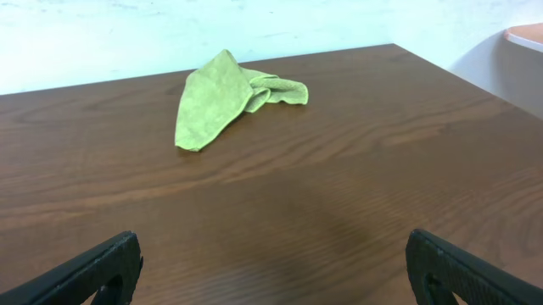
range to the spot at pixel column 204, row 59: 59 cm
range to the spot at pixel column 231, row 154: 37 cm
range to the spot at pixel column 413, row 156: 36 cm
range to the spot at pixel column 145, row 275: 24 cm
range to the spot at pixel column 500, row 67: 81 cm
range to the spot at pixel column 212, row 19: 55 cm
